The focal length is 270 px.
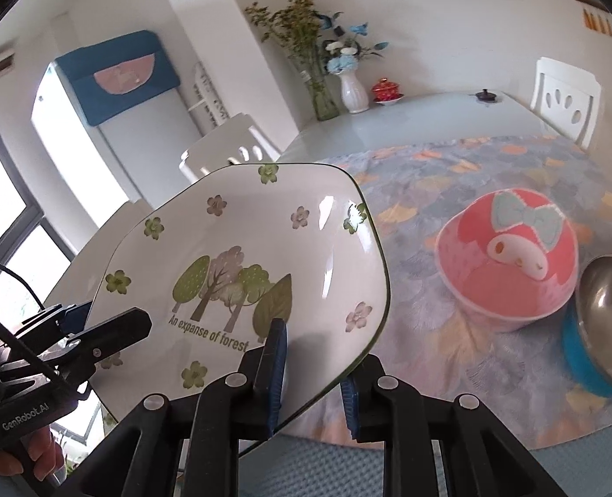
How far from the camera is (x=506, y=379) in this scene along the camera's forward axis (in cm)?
15.5

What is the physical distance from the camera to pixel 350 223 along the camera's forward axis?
131 millimetres

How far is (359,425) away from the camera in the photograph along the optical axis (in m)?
0.062

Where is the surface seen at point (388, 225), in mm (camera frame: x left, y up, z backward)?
(-111, 31, -351)

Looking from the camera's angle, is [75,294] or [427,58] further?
[427,58]

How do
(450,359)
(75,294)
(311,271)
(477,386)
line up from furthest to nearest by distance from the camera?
(75,294) → (450,359) → (477,386) → (311,271)

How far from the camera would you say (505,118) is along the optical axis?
1.641 feet

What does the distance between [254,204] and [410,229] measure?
9.07 inches

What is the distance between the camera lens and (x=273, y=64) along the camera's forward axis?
2.489 ft

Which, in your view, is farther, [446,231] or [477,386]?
[446,231]

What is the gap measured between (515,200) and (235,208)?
0.852ft

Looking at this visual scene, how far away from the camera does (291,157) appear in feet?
2.317

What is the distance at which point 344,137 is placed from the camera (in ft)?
2.272

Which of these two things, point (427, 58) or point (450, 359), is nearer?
point (450, 359)

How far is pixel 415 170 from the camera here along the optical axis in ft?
1.431

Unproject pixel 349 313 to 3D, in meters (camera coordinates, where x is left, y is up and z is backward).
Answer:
(-0.018, -0.027, -0.107)

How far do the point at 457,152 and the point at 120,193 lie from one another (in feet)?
3.465

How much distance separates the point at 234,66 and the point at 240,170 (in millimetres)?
844

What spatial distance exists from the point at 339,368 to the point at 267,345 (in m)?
0.027

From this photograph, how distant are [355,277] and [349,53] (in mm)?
901

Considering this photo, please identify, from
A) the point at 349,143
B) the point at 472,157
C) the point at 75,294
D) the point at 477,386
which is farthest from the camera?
the point at 349,143

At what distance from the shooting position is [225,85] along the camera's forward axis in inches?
32.20

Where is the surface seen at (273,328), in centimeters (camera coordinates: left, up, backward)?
(1.3, -3.2, -10.7)
